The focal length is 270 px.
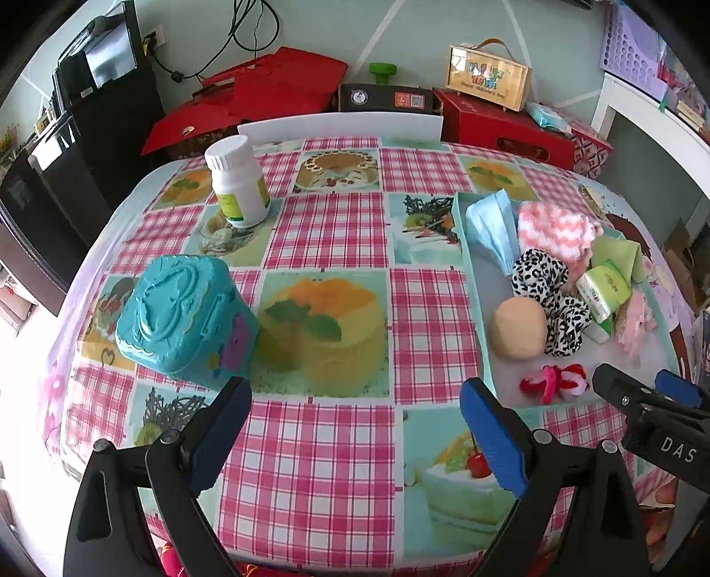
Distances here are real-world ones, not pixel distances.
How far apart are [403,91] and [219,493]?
61.7 centimetres

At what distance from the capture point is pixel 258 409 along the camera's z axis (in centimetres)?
18.7

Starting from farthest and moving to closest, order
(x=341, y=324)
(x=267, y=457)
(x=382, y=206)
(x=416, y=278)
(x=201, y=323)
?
1. (x=382, y=206)
2. (x=416, y=278)
3. (x=341, y=324)
4. (x=267, y=457)
5. (x=201, y=323)

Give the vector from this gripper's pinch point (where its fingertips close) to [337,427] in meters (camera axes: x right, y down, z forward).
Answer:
(-0.012, 0.051, 0.049)

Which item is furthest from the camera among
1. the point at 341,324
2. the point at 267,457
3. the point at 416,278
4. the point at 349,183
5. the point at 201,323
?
the point at 349,183

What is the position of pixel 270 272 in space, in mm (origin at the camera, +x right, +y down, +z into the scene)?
(-81, -32, 255)

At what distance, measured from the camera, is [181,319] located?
0.131 meters

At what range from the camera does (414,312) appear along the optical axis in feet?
0.738

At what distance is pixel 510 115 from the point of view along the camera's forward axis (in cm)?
44.7

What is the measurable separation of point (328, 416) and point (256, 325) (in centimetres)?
9.4

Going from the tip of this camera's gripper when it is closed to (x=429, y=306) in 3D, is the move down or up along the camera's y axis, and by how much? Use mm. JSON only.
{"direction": "up", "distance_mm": 34}

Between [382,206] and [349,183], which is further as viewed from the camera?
[349,183]

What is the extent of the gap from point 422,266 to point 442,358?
92 millimetres

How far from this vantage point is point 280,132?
1.461 ft

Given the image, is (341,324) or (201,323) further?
(341,324)

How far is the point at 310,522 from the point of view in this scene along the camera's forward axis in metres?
0.137

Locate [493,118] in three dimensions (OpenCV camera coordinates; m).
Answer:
(0.295, -0.395, 0.418)

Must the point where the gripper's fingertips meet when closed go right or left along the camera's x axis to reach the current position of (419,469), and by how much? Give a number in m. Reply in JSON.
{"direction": "right", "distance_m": 0.045}

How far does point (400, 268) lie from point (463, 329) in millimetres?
81

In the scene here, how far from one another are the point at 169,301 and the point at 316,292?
5.10 inches

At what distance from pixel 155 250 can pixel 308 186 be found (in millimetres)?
222

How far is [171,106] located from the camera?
1.806 ft

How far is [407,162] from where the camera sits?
1.171ft

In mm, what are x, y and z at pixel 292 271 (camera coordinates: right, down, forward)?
(-58, -32, 253)

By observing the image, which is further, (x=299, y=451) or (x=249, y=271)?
(x=249, y=271)

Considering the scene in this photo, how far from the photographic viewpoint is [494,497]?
0.453 feet

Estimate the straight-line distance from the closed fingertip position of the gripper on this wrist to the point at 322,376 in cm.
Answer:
7.6
